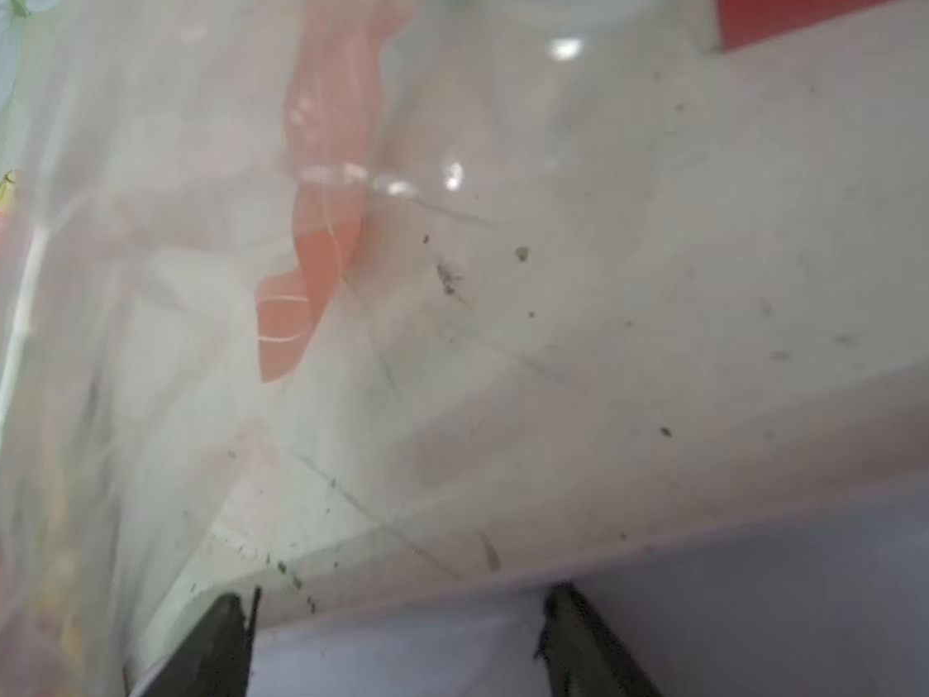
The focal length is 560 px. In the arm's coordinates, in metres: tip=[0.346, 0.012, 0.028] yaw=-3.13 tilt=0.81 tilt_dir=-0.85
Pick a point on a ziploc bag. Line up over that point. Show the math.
Ziploc bag: pixel (343, 20)
Going straight down, the gripper lands at: (460, 579)
Gap right in the picture: about -0.035 m
Gap up in the picture: about 0.124 m
Picture right, in the arm's axes = (cos(yaw), sin(yaw)) = (cos(-3.13), sin(-3.13)) = (-1.000, -0.012)
Picture up, in the arm's axes = (-sin(yaw), cos(yaw)) = (0.012, -1.000)
Move = gap right * picture right + gap up * picture up = -0.035 * (-1.000, -0.012) + 0.124 * (0.012, -1.000) = (0.036, -0.124) m
Goal = tip + move = (0.346, 0.012) + (0.036, -0.124) = (0.382, -0.112) m
Length of the move = sqrt(0.036^2 + (-0.124)^2) = 0.129 m
Lined up to begin with (within 0.02 m)? 0.129 >= 0.02, so no
